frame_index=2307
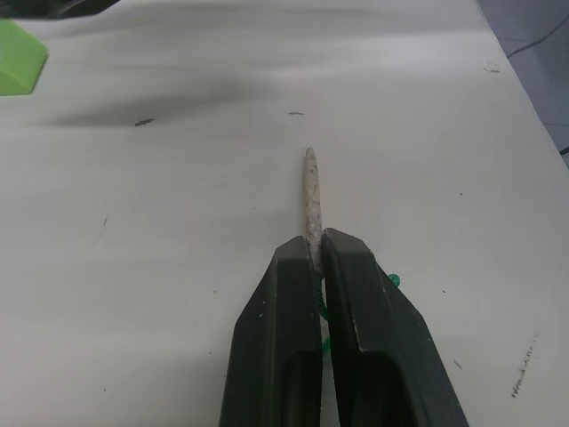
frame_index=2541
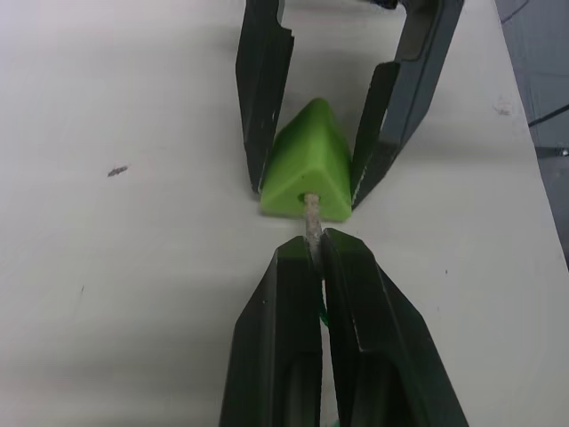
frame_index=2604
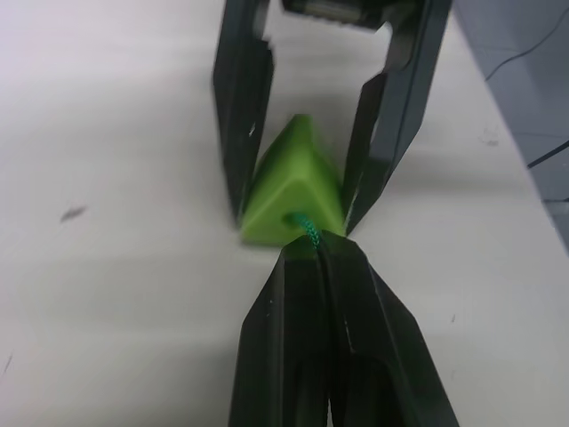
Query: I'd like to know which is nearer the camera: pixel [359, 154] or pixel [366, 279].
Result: Pixel [366, 279].
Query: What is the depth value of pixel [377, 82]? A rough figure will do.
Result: Around 10 cm.
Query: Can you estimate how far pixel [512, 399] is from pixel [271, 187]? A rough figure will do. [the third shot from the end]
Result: Around 9 cm.
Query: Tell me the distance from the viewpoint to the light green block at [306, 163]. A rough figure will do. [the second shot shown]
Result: Around 11 cm.
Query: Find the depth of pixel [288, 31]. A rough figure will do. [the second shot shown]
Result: Around 10 cm.
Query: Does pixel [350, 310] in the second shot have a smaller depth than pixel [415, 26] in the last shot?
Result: Yes.
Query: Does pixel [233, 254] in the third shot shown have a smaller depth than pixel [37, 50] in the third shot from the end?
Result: Yes.
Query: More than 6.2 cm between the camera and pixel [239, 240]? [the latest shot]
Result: Yes.
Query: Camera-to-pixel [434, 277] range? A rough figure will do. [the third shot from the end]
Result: Around 11 cm.
